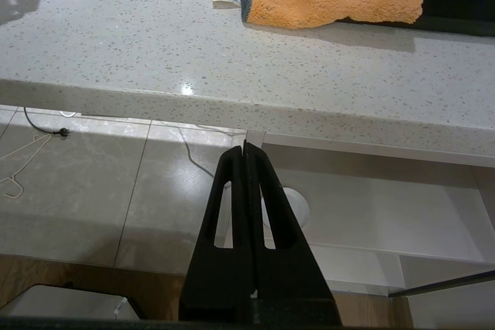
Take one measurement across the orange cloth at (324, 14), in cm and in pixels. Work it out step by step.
Actual span: about 17.2 cm
Endpoints: (242, 14), (420, 14)
Apparent span = 420 - 242 = 178 px
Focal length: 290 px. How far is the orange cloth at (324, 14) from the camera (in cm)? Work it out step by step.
Depth = focal length * actual span / apparent span = 290 * 17.2 / 178 = 28.0 cm
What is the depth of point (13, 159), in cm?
121.5
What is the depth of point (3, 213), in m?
1.107
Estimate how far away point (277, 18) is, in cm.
29.5
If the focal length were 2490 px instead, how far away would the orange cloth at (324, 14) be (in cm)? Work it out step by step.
Depth = focal length * actual span / apparent span = 2490 * 17.2 / 178 = 240.6 cm
